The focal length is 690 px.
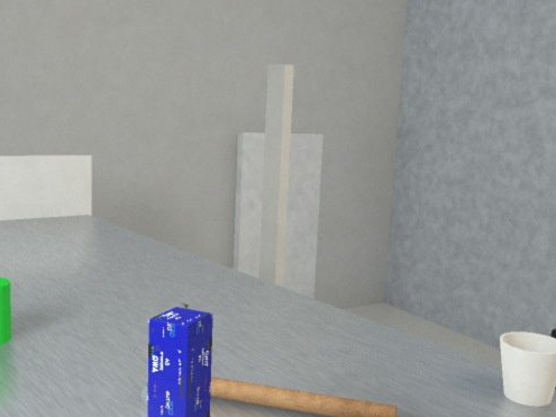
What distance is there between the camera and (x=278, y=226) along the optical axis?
2227 mm

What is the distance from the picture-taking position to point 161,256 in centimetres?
166.1

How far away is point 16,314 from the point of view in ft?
3.879

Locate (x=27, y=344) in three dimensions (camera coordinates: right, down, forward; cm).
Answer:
(-37.7, 20.5, 104.2)

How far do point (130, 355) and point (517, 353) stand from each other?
54.1 centimetres

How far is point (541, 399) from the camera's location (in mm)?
901

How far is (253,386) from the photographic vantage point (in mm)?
865

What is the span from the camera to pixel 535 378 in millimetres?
891

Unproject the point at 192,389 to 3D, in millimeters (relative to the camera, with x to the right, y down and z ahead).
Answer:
(-75, 159, 606)

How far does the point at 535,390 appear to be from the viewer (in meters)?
0.896

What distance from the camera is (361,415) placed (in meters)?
0.821

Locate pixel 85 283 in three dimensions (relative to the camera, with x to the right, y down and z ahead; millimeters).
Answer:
(-386, 152, 1393)

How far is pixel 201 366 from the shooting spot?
617 millimetres

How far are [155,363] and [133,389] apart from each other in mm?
320

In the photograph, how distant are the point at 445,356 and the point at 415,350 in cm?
4.9
